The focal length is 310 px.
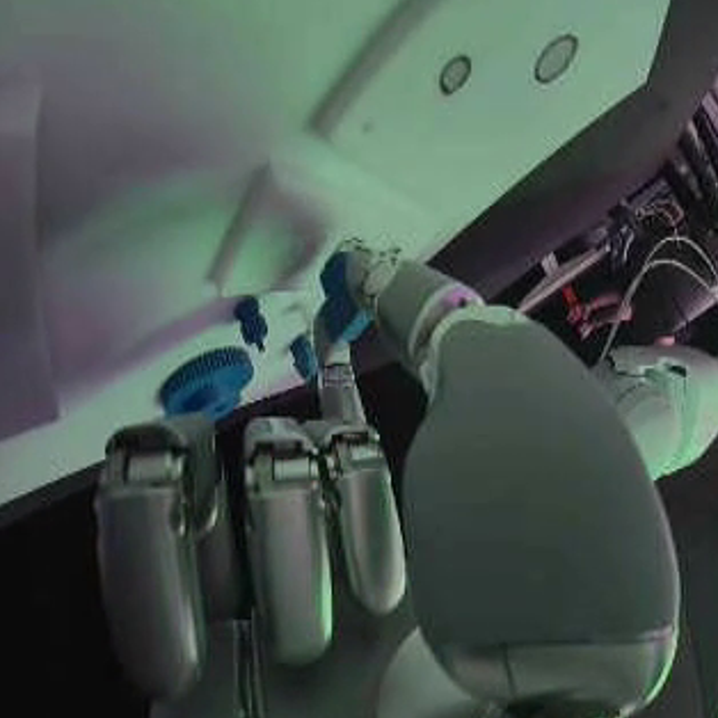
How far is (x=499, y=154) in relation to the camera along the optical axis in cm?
13.9

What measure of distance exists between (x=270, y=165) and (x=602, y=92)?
178 millimetres

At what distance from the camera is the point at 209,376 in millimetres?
165

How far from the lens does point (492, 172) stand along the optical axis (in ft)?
0.502

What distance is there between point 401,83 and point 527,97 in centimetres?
6.8

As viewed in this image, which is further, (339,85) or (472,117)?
(472,117)

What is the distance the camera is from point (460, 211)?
0.589ft

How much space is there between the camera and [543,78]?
0.310 ft

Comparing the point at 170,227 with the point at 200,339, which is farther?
the point at 200,339

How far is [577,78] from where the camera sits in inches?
3.92

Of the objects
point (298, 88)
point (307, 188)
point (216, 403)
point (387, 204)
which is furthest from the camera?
point (216, 403)

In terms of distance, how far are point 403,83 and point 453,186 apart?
0.078 metres

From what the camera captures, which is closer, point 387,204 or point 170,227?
point 170,227

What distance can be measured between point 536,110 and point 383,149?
3.21 inches

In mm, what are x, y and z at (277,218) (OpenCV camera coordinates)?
(-29, -40, 104)

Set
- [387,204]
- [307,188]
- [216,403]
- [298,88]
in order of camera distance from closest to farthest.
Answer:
[298,88] → [307,188] → [387,204] → [216,403]

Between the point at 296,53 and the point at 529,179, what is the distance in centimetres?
18.8

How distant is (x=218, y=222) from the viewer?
97 millimetres

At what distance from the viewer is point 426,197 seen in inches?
5.73

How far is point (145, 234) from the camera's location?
81mm

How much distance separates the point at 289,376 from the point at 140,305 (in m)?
0.196

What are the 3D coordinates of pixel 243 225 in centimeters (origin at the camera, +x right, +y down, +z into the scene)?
(-4.0, -3.7, 10.1)

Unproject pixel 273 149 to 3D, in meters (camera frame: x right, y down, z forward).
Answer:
(-0.027, -0.050, 0.085)
